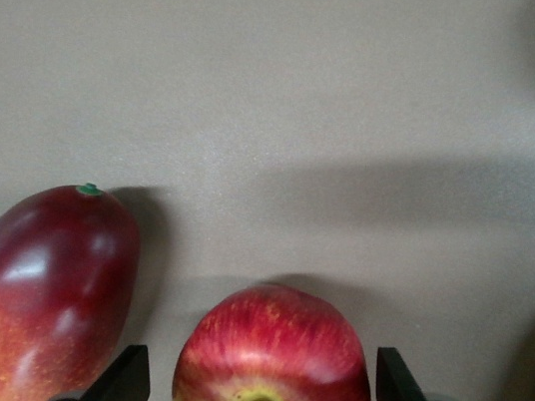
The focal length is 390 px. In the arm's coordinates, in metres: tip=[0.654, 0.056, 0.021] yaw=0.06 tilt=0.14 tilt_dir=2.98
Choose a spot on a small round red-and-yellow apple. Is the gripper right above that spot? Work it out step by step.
Small round red-and-yellow apple: at (271, 371)
Spot straight below the gripper: (262, 368)
Offset right in the picture ≈ 0.011 m
Offset up in the picture ≈ 0.015 m
Picture right, in the arm's axes = (cos(yaw), sin(yaw)) = (cos(0.06), sin(0.06)) = (0.998, 0.060)
Picture up, in the arm's axes = (-sin(yaw), cos(yaw)) = (-0.060, 0.998)
Move = offset right × picture right + offset up × picture up = 0.011 × (0.998, 0.060) + 0.015 × (-0.060, 0.998) = (0.010, 0.016) m
Goal = tip + move = (0.654, 0.056) + (0.010, 0.016) = (0.664, 0.072) m
Length of the move = √(0.010² + 0.016²) = 0.019 m
Lined up (within 0.02 m)? 0.019 < 0.02, so yes
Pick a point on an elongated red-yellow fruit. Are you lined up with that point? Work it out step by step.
Elongated red-yellow fruit: at (45, 279)
Spot straight below the gripper: (262, 368)
Offset right in the picture ≈ -0.076 m
Offset up in the picture ≈ 0.044 m
Picture right, in the arm's axes = (cos(yaw), sin(yaw)) = (cos(0.06), sin(0.06)) = (0.998, 0.060)
Picture up, in the arm's axes = (-sin(yaw), cos(yaw)) = (-0.060, 0.998)
Move = offset right × picture right + offset up × picture up = -0.076 × (0.998, 0.060) + 0.044 × (-0.060, 0.998) = (-0.078, 0.039) m
Goal = tip + move = (0.654, 0.056) + (-0.078, 0.039) = (0.576, 0.095) m
Length of the move = √((-0.078)² + 0.039²) = 0.087 m
Lined up (within 0.02 m)? 0.087 ≥ 0.02, so no
